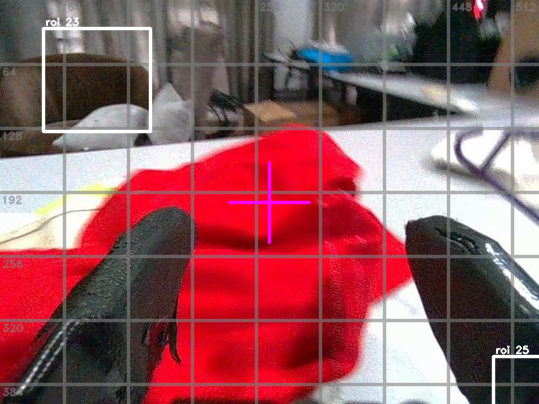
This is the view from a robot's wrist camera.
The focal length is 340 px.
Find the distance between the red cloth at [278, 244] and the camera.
15.2 cm.

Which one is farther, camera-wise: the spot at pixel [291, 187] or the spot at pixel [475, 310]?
The spot at pixel [291, 187].

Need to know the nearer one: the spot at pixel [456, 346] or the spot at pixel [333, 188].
The spot at pixel [456, 346].

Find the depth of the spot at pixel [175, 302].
8.9 cm.

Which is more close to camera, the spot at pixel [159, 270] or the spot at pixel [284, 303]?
The spot at pixel [159, 270].

